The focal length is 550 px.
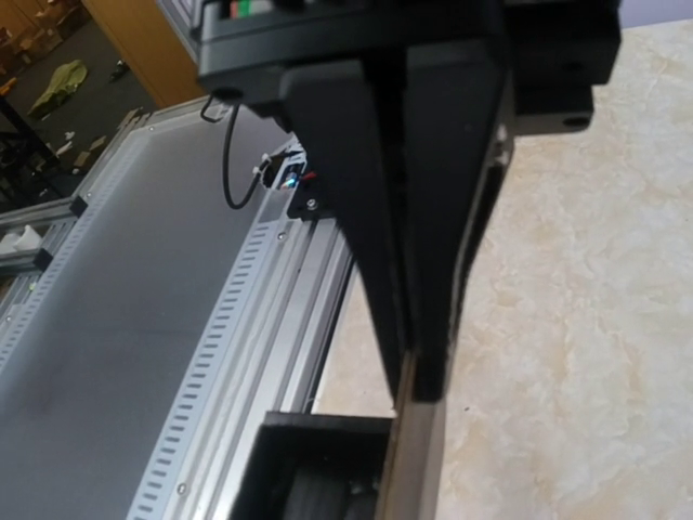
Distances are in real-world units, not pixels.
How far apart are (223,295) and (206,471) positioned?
194mm

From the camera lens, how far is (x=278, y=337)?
499mm

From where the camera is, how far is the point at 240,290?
1.840ft

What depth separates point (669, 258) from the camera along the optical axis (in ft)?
1.26

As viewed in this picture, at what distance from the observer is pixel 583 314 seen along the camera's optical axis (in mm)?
389

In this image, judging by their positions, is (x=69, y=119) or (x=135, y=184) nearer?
(x=135, y=184)

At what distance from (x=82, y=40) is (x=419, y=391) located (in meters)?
6.21

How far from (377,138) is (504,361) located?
1.042ft

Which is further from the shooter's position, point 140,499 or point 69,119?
point 69,119

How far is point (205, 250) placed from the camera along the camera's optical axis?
63.3 centimetres

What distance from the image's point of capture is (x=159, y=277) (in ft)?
2.09

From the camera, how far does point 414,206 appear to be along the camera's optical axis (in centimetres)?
11.2

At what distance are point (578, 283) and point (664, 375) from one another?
0.329ft

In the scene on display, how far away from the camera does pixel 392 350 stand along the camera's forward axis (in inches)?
4.86

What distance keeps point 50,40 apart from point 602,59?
6.33 metres

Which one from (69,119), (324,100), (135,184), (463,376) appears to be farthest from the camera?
(69,119)

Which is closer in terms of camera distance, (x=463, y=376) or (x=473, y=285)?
(x=463, y=376)

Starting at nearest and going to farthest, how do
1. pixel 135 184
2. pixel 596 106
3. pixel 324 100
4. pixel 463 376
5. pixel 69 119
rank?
pixel 324 100 → pixel 463 376 → pixel 596 106 → pixel 135 184 → pixel 69 119

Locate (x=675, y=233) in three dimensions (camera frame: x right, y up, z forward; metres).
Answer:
(0.264, 0.021, 0.397)

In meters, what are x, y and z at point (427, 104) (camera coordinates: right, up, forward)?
(0.017, 0.031, 0.105)

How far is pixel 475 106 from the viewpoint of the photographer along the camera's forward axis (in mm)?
103

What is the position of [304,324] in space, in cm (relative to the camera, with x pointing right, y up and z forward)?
(-3.3, -5.8, 49.6)

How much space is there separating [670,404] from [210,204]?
56.1 centimetres
